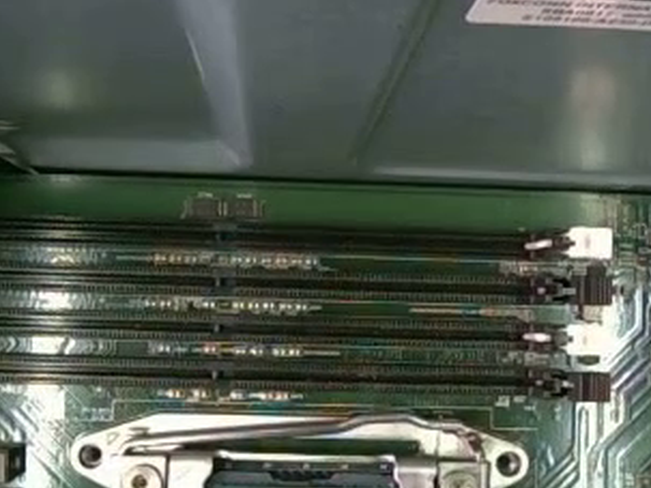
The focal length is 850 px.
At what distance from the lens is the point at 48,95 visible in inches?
5.80

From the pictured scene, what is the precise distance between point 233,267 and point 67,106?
0.054 metres

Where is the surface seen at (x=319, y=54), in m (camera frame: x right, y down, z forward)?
(-0.001, -0.024, 0.109)

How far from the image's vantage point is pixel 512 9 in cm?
9.2

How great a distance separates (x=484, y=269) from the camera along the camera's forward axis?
19.3cm

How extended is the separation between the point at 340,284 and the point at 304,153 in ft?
0.115

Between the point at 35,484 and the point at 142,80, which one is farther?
the point at 35,484

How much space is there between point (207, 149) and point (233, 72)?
0.063 metres

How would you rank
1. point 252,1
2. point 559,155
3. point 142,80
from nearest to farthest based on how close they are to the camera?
point 252,1
point 142,80
point 559,155

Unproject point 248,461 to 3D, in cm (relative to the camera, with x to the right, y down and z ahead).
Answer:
(-1.7, 4.8, 18.6)

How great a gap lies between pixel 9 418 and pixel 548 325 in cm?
12.2

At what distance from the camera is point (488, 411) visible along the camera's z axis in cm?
19.3

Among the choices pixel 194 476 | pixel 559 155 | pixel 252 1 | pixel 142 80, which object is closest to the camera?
pixel 252 1

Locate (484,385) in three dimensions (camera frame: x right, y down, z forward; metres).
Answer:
(0.036, 0.032, 0.192)

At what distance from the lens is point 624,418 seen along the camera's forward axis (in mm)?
195

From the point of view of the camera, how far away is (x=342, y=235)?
192 mm

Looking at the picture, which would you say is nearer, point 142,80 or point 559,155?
point 142,80

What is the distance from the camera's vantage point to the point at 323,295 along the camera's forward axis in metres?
0.192

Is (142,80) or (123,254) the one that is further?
(123,254)

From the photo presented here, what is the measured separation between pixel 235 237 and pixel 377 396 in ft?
0.157

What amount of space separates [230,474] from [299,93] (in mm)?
96

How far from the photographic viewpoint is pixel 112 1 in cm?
9.9

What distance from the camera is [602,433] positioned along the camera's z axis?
7.65 inches
